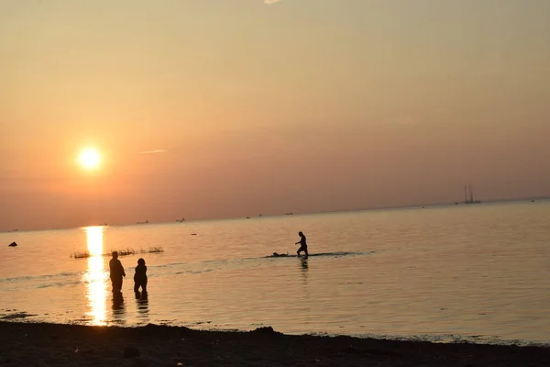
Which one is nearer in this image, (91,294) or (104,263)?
(91,294)

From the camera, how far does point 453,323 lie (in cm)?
2258

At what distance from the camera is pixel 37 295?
36.8 m

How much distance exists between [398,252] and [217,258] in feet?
59.1

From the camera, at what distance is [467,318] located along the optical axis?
77.1ft

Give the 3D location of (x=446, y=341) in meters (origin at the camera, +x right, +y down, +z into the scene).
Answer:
(4.94, 4.55, 19.09)

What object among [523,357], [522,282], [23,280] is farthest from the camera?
[23,280]

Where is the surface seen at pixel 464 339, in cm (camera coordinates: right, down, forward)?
(556, 459, 1950)

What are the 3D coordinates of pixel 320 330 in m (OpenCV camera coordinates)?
(1.48, 4.81, 21.72)

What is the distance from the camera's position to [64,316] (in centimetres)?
2758

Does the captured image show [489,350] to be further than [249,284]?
No

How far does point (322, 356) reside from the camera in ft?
51.2

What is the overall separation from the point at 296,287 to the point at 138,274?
8.28 metres

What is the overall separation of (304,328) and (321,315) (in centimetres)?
301

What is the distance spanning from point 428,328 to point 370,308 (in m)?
5.12

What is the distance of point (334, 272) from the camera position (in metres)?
43.3

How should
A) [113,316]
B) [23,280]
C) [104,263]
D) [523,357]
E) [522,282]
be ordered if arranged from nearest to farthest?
1. [523,357]
2. [113,316]
3. [522,282]
4. [23,280]
5. [104,263]

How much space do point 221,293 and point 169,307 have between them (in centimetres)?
574

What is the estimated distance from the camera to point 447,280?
3681cm

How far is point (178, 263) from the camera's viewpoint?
60938mm

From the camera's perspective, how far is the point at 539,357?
15.3 m

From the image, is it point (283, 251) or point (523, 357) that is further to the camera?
point (283, 251)

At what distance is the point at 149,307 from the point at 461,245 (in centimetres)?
4670
